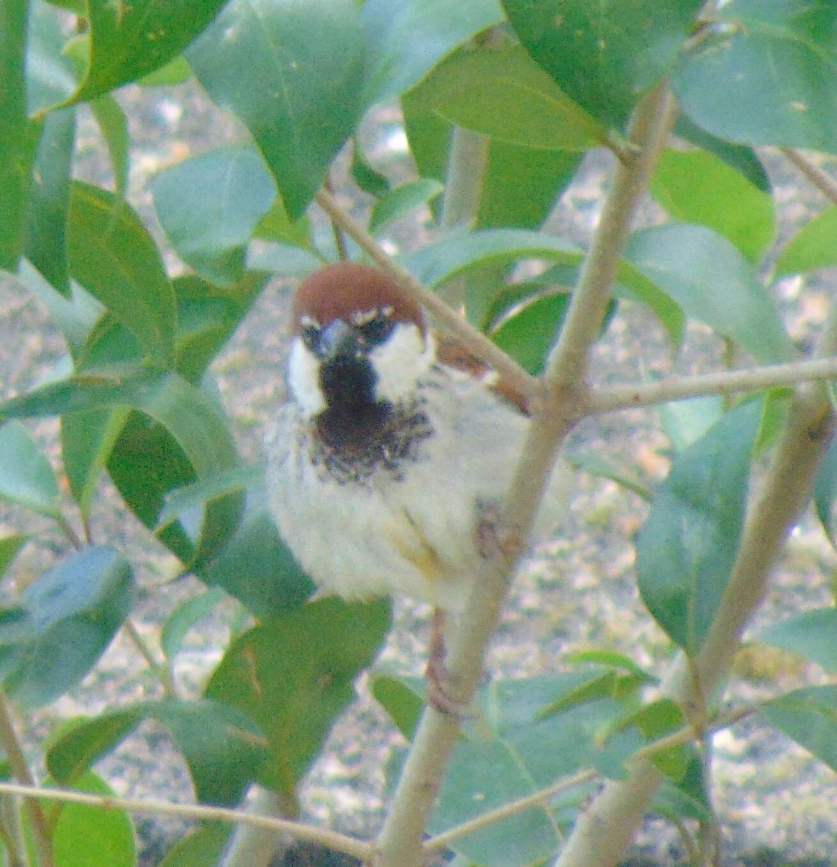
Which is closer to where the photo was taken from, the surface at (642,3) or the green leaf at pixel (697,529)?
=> It's the surface at (642,3).
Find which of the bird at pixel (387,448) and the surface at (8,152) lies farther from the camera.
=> The bird at pixel (387,448) is farther.
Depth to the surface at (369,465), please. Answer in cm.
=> I'd estimate 41.0 centimeters.
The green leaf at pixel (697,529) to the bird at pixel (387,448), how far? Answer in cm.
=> 9.4 centimeters
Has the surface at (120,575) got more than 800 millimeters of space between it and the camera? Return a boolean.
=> False
